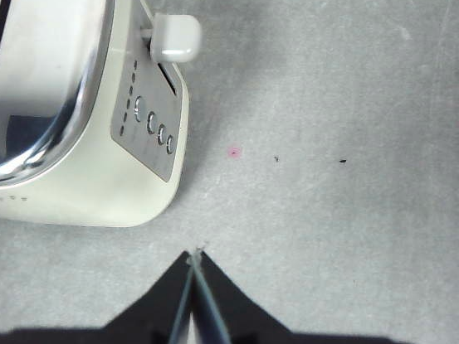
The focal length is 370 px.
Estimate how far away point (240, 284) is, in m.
0.31
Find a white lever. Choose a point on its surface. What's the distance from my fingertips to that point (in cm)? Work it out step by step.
Where the fingertips would meet: at (199, 258), depth ~ 13.4 cm
White lever: at (176, 36), depth ~ 21.2 cm
Forward = object depth - fingertip depth = 21.2 - 13.4 = 7.8 cm
Right of the fingertips ~ -1.3 cm
Down from the fingertips ~ -11.0 cm
Straight-line distance = sqrt(forward**2 + right**2 + down**2) = sqrt(7.8**2 + (-1.3)**2 + (-11.0)**2) = 13.5 cm
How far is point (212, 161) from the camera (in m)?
0.33
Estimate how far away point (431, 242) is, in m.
0.28
